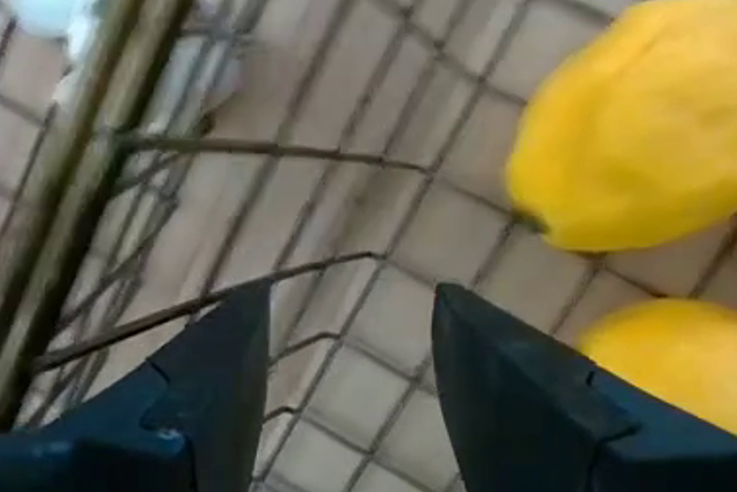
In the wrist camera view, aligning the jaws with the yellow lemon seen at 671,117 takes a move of 6.2 centimeters right and 2.9 centimeters up.
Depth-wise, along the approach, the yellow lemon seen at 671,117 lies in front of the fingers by 2.3 centimeters.
